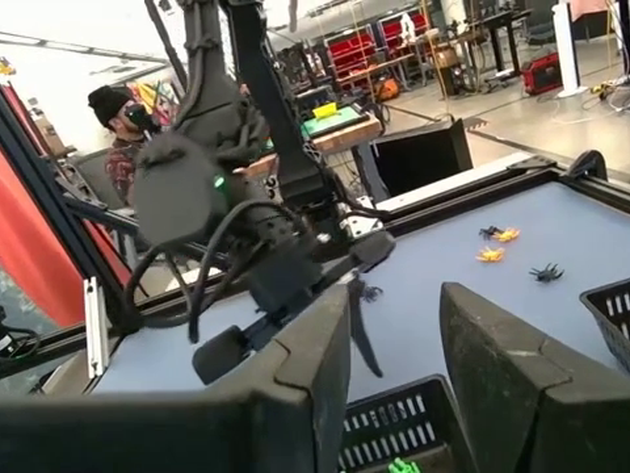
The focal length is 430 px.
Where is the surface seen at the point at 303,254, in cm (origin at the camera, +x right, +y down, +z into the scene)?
(-0.7, 1.2, 30.8)

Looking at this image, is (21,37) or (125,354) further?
(21,37)

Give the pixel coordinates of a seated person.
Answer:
[118,125]

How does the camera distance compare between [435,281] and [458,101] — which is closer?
[435,281]

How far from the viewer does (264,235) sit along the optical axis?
33.0 centimetres

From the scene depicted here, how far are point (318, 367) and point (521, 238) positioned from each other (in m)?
0.521

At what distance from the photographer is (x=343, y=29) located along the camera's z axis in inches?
164.39

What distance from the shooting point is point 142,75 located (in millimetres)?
4090

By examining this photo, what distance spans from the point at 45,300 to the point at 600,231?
9.943 ft

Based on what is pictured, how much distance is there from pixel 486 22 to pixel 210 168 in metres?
5.170

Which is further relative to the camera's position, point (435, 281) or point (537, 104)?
point (537, 104)

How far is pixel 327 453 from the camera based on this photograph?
0.073m

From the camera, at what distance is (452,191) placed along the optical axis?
0.691 meters

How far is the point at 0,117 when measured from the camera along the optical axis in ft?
1.989

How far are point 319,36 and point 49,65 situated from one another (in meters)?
2.367

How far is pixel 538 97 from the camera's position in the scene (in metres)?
4.338

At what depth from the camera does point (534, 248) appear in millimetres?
483

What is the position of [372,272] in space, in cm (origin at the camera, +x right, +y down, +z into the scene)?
(8.0, 5.0, 58.9)
